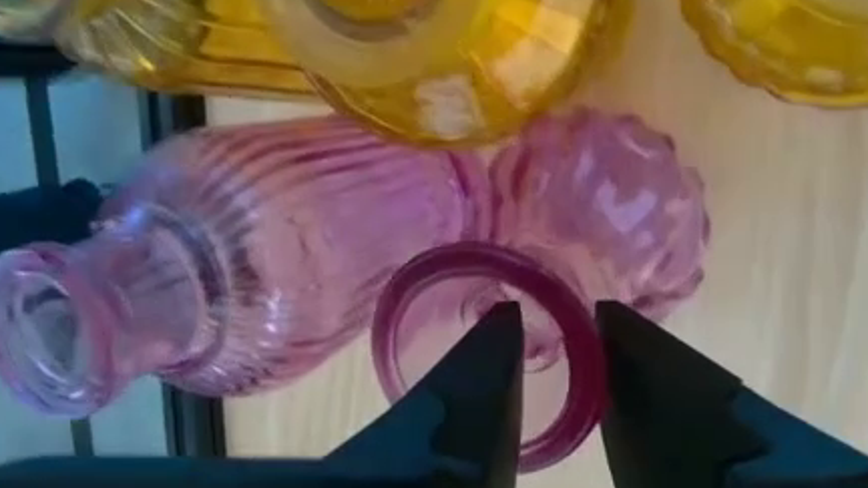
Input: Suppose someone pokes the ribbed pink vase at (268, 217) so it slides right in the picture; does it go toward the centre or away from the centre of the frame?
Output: Toward the centre.
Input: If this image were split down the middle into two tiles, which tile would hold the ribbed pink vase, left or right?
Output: Left.
